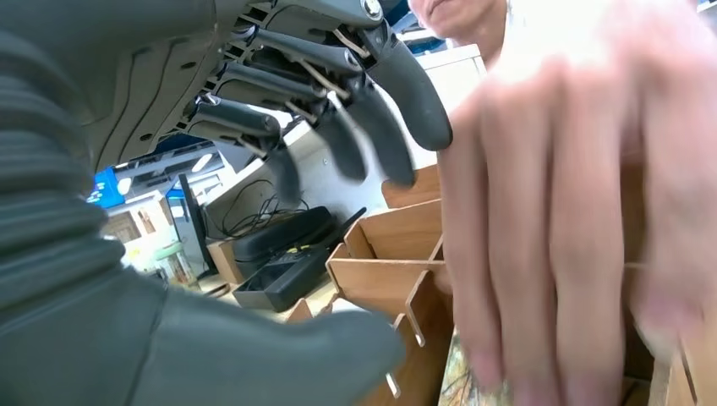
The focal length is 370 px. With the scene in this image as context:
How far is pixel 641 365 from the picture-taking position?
107 millimetres

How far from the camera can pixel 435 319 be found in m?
0.159

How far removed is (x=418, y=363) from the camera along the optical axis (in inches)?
5.95

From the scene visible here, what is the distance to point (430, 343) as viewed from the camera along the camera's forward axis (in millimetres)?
156

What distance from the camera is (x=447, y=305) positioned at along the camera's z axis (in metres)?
0.160
